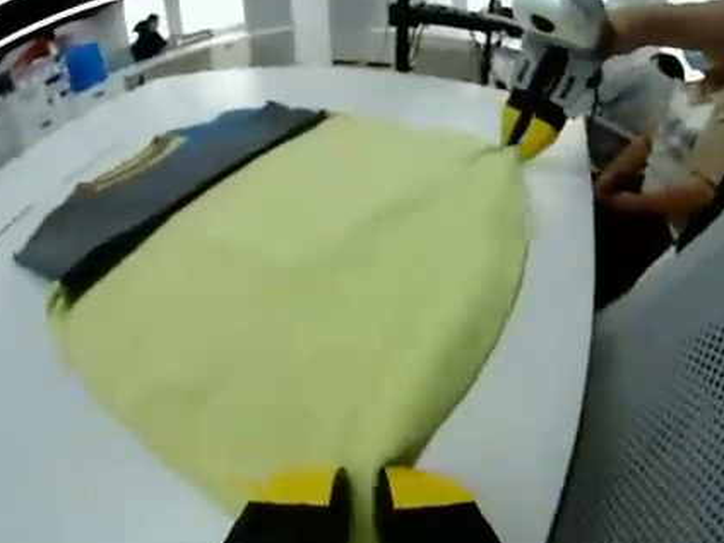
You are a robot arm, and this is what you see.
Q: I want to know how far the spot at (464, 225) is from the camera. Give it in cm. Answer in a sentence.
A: Along the camera's viewing axis, the spot at (464, 225) is 22.7 cm out.
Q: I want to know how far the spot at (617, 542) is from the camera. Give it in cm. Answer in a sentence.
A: Along the camera's viewing axis, the spot at (617, 542) is 7.5 cm out.
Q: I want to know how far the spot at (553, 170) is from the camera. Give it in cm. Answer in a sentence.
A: Along the camera's viewing axis, the spot at (553, 170) is 30.6 cm out.
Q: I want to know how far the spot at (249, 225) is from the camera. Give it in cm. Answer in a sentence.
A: Along the camera's viewing axis, the spot at (249, 225) is 23.0 cm out.
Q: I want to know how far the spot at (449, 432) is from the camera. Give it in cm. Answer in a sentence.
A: Along the camera's viewing axis, the spot at (449, 432) is 12.7 cm out.
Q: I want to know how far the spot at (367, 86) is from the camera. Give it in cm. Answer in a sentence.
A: Along the camera's viewing axis, the spot at (367, 86) is 52.4 cm out.
